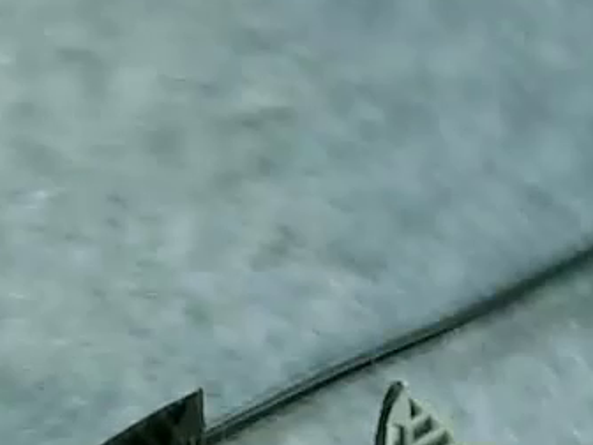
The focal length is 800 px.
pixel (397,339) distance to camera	18 cm
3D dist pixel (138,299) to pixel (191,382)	2 cm
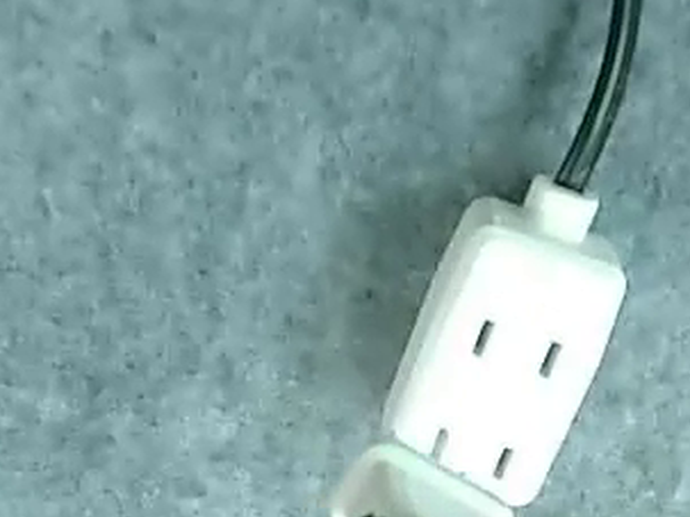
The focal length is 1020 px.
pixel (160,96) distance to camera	18 cm
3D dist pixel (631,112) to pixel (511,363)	5 cm
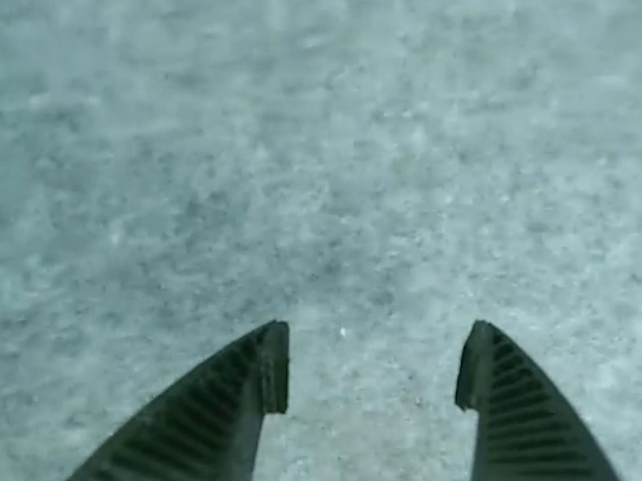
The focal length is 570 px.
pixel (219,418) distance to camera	10 cm
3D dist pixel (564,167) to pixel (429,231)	3 cm
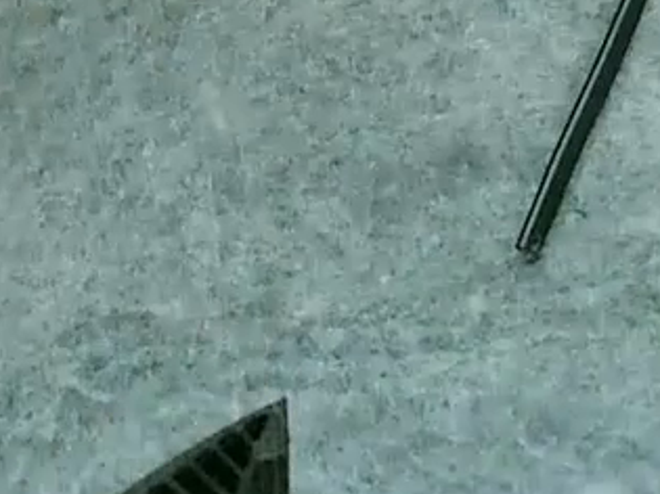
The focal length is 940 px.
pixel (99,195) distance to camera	19 cm
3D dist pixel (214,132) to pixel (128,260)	3 cm
